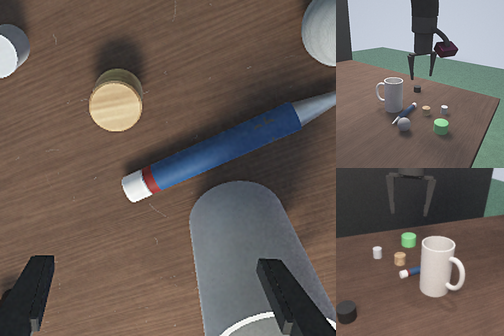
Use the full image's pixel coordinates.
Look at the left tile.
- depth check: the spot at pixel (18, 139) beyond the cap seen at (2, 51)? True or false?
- True
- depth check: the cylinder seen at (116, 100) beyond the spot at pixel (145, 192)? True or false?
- False
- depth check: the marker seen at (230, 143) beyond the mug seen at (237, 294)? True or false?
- True
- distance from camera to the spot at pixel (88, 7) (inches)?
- 8.5 in
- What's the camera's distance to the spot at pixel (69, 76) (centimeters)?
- 23.4 cm
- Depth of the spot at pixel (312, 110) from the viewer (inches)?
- 9.3 in
